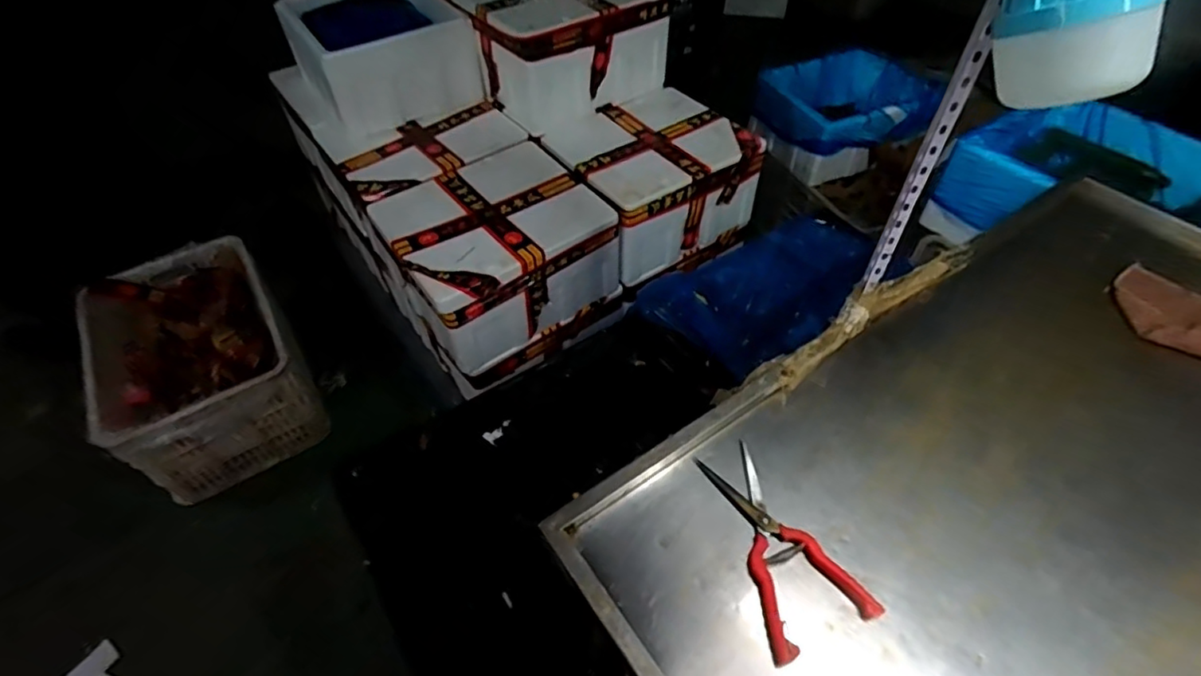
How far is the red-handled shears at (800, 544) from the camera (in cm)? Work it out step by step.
Edges: (698, 459), (780, 666)
Actual size parallel to the image plane ≈ 23.1 cm
Size in the image = √((780 - 698)² + (666 - 459)²) = 223 px
Focal length ≈ 600 px
Depth = focal length × actual size / size in the image = 600 × 23.1 / 223 = 62.2 cm
